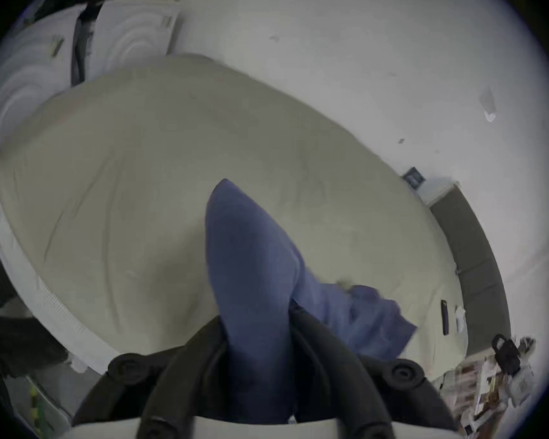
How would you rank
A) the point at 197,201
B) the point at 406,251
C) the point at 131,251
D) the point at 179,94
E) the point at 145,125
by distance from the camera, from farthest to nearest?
1. the point at 406,251
2. the point at 179,94
3. the point at 145,125
4. the point at 197,201
5. the point at 131,251

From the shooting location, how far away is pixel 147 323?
150mm

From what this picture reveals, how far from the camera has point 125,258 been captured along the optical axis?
17.2 cm

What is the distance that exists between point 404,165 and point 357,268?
1.140 m

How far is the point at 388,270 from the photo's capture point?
39.5 cm

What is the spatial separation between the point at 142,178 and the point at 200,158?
0.115 metres

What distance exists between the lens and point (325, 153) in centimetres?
57.2

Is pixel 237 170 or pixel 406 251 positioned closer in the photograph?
pixel 237 170

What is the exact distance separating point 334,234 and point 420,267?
454 millimetres

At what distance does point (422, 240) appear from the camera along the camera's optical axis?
2.083 ft

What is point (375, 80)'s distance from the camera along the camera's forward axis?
72.3cm

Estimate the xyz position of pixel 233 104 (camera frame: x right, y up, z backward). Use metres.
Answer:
(-0.126, 0.362, -0.487)

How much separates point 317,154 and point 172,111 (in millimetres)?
428

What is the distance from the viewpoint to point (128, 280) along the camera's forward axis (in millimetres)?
162

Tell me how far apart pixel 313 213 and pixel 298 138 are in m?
0.295

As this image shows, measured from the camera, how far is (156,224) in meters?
0.214

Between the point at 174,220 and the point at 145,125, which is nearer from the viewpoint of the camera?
the point at 174,220

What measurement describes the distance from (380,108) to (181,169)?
112.7cm

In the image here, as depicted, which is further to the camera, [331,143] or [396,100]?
[396,100]

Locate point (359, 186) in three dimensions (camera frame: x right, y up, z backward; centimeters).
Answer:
(28.3, 11.1, -55.5)

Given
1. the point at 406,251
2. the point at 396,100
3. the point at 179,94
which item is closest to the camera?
the point at 179,94

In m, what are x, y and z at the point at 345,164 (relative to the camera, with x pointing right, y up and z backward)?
(0.256, 0.198, -0.603)

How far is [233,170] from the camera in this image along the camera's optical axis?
32.9 centimetres
